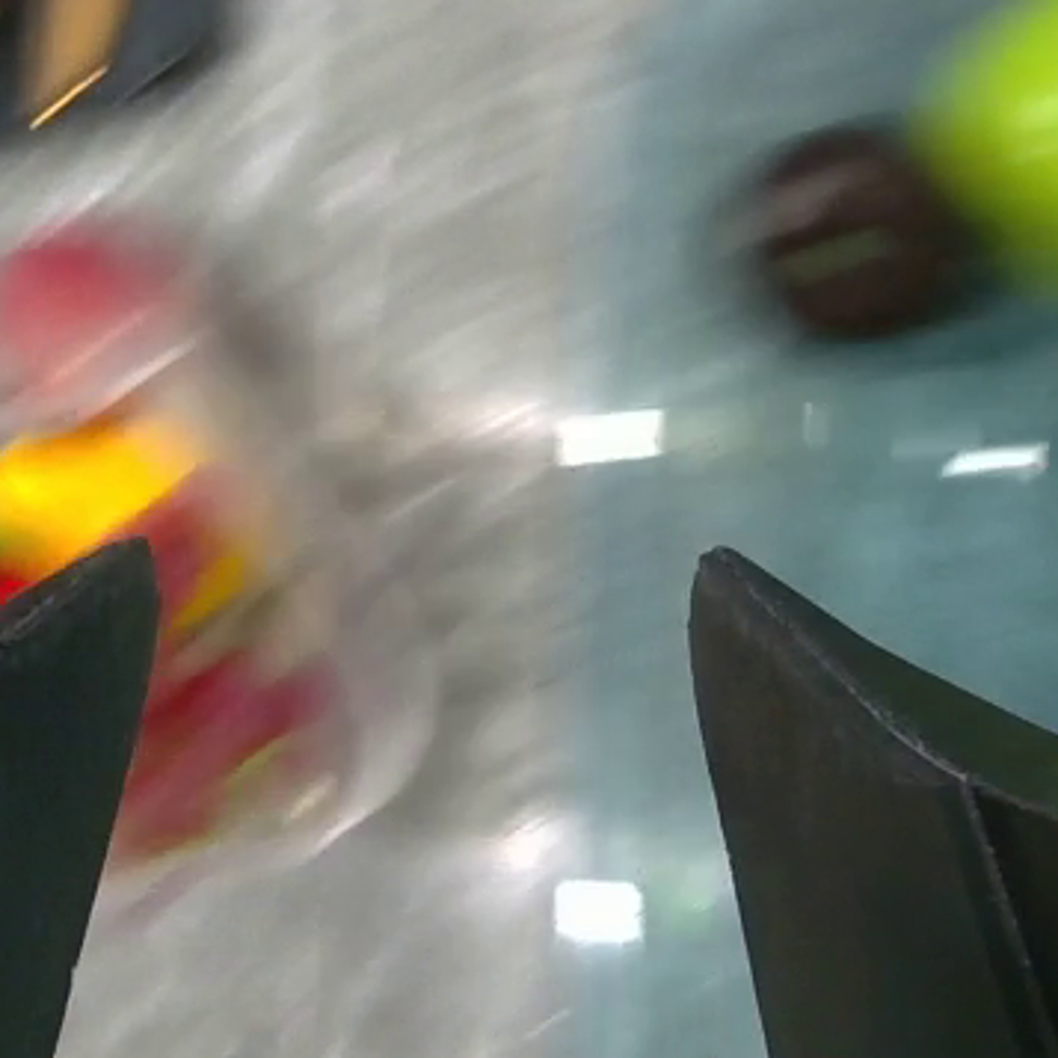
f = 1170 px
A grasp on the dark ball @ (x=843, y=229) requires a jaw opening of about 5.5 cm.
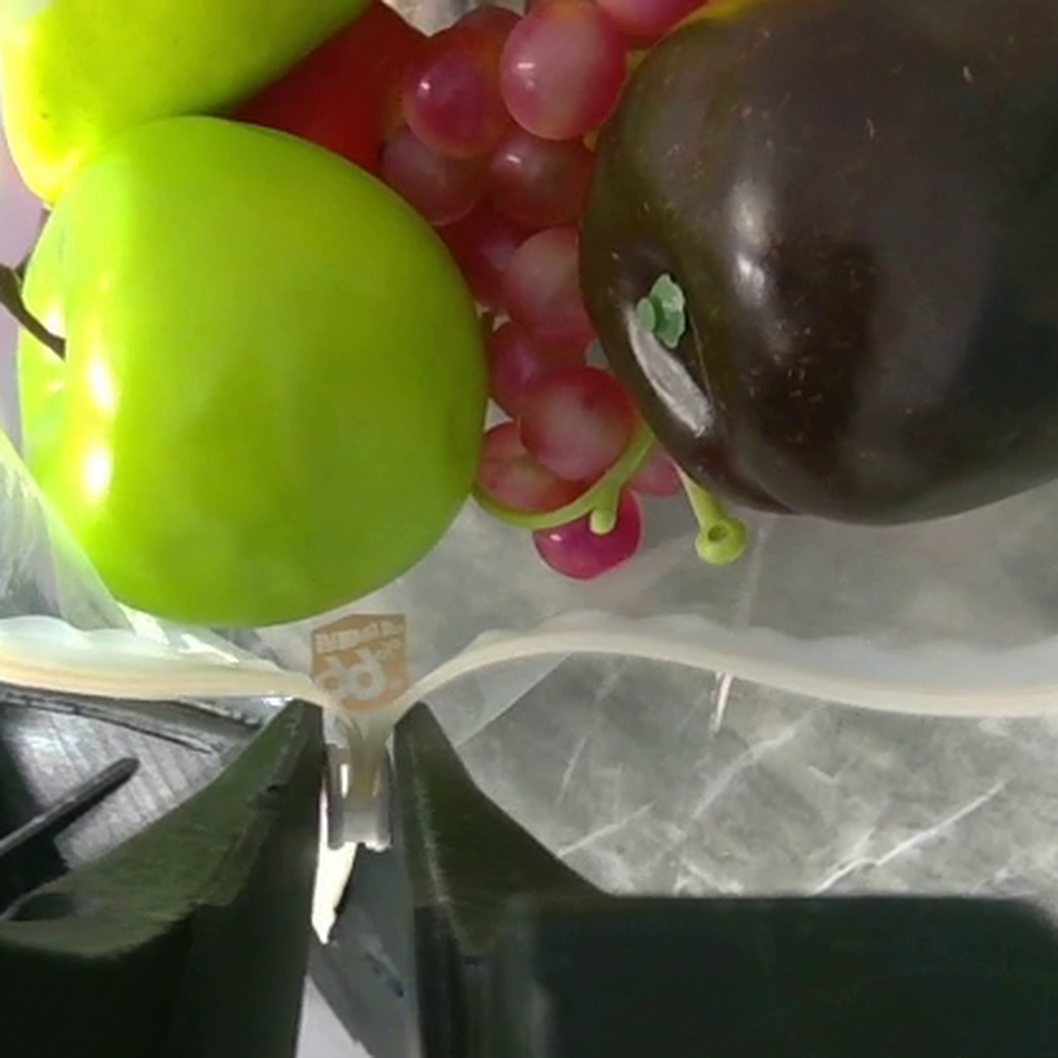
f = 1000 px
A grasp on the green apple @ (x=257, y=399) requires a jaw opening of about 7.4 cm.
